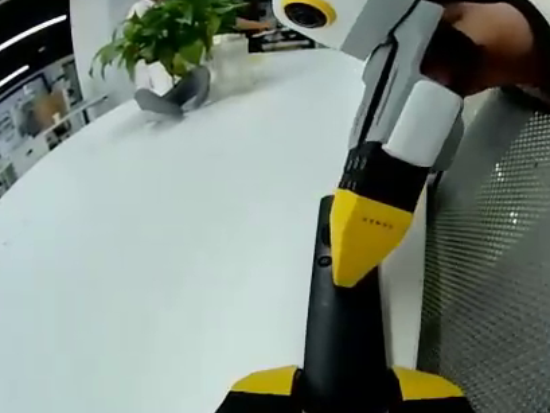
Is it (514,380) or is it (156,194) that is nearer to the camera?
(514,380)

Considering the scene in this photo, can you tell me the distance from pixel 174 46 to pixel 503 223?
663 millimetres

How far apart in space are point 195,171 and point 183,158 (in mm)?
56

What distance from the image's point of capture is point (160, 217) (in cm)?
25.9

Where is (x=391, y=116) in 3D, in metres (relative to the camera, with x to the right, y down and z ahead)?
(0.039, -0.032, 0.089)

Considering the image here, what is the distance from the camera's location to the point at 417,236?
0.175 m

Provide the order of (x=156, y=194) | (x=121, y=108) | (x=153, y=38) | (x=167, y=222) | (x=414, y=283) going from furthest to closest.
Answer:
(x=121, y=108) > (x=153, y=38) > (x=156, y=194) > (x=167, y=222) > (x=414, y=283)

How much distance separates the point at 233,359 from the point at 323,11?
18.1 centimetres

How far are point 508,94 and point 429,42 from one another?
0.461 ft

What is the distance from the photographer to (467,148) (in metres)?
0.185

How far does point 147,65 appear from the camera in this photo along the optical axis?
0.569 m

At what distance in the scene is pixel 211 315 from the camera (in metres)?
0.161

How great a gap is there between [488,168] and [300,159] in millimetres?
186

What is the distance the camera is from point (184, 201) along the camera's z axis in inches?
10.76

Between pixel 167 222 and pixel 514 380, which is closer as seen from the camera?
pixel 514 380

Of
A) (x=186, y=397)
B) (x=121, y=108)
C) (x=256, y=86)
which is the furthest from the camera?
(x=121, y=108)

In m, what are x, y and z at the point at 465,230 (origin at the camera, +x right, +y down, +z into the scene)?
(0.124, 0.015, 0.156)

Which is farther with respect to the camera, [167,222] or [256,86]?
[256,86]

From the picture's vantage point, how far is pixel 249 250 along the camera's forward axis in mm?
200

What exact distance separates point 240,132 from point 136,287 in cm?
26.4

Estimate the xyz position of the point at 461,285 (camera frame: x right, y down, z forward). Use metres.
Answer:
(0.111, 0.048, 0.140)

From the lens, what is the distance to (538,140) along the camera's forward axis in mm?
116

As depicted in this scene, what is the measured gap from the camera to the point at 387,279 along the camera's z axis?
0.154 meters
